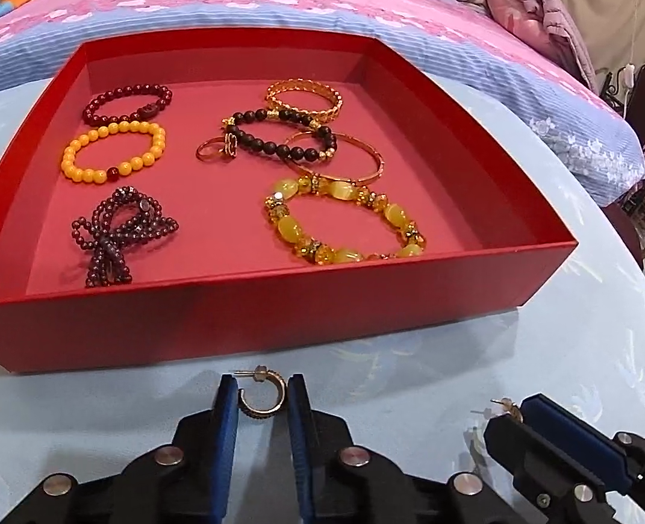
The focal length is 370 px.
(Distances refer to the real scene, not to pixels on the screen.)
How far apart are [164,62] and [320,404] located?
0.26 meters

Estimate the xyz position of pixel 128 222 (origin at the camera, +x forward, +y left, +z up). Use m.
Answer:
(0.148, 0.085, 0.019)

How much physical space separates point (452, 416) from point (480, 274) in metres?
0.06

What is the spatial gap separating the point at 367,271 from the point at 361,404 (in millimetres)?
55

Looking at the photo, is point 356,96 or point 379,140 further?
point 356,96

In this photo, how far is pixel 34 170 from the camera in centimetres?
13.7

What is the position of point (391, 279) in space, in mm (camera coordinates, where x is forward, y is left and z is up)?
(111, -21, -5)

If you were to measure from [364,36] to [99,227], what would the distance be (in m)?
0.26

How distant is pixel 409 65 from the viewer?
238 mm

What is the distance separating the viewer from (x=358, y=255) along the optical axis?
163mm

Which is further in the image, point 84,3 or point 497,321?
point 84,3

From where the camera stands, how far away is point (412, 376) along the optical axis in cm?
13.9

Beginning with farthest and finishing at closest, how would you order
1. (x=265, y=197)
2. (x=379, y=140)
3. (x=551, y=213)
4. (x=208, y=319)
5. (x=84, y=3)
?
(x=84, y=3)
(x=379, y=140)
(x=265, y=197)
(x=551, y=213)
(x=208, y=319)

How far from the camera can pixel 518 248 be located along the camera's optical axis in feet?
0.40

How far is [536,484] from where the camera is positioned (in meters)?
0.09

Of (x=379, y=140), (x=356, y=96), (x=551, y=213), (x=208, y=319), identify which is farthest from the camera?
(x=356, y=96)

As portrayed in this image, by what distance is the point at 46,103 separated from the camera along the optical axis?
14.5 cm

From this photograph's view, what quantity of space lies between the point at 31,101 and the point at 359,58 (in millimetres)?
288

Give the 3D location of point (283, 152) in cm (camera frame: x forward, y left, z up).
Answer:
(20.0, 2.0, 6.2)

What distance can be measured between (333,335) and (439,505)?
0.249ft

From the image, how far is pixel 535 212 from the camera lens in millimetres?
158

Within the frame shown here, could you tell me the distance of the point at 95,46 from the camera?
20.4 centimetres

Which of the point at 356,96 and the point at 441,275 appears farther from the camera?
the point at 356,96
